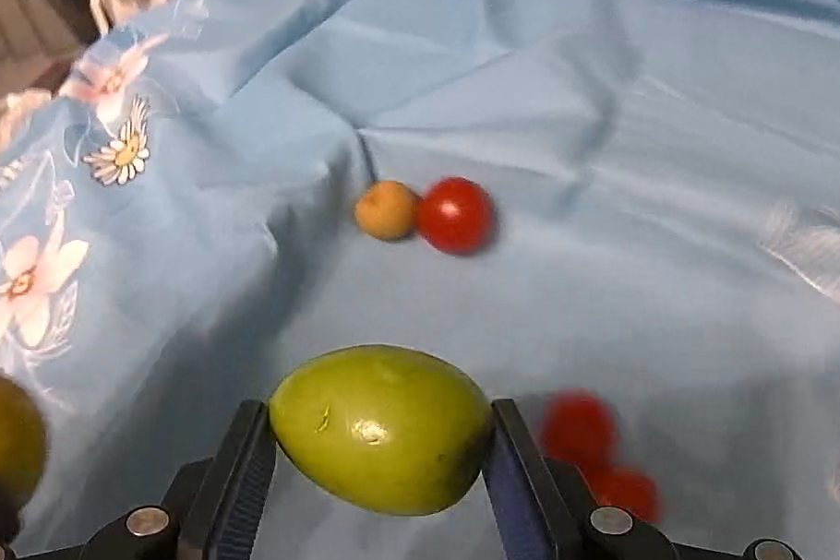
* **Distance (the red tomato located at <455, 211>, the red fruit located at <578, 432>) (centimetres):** 10.4
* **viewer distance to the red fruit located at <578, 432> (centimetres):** 16.9
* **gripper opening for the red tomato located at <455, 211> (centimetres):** 3.3
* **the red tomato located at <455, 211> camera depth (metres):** 0.233
